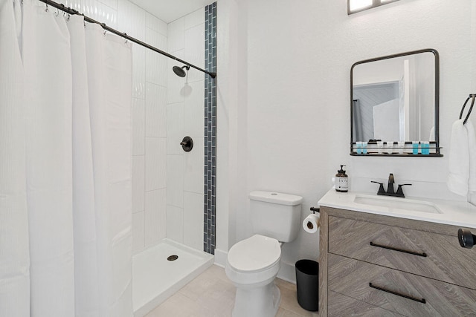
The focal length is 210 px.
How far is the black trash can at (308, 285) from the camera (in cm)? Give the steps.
Edge pixels: (306, 259), (306, 310)
Actual span ≈ 37.3 cm
Apparent span = 310 − 259 = 51 px
Distance = focal length × actual span ÷ apparent span = 210 × 37.3 ÷ 51 = 153.6 cm
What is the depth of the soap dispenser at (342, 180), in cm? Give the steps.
Edge pixels: (341, 164), (341, 192)
Actual span ≈ 20.4 cm
Apparent span = 192 − 164 = 28 px
Distance = focal length × actual span ÷ apparent span = 210 × 20.4 ÷ 28 = 153.0 cm
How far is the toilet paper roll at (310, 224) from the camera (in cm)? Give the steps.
Edge pixels: (311, 213), (311, 233)
Actual span ≈ 13.5 cm
Apparent span = 233 − 213 = 20 px
Distance = focal length × actual span ÷ apparent span = 210 × 13.5 ÷ 20 = 141.8 cm
